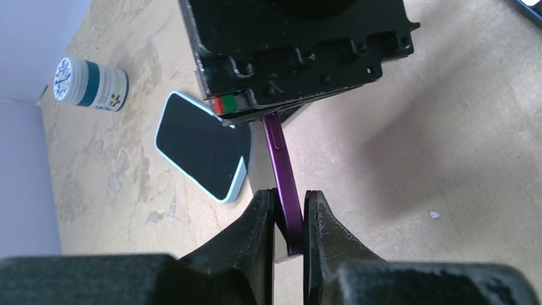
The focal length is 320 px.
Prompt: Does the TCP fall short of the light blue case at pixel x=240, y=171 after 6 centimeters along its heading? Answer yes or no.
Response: yes

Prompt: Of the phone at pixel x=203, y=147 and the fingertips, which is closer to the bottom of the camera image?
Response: The fingertips are closer to the bottom edge than the phone at pixel x=203, y=147.

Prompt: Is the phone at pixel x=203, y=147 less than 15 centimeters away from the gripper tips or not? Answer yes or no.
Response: no

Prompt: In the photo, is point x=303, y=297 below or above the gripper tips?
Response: In the photo, point x=303, y=297 is below the gripper tips.

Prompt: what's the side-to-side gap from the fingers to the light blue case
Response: 5.7 centimeters to the left, roughly.

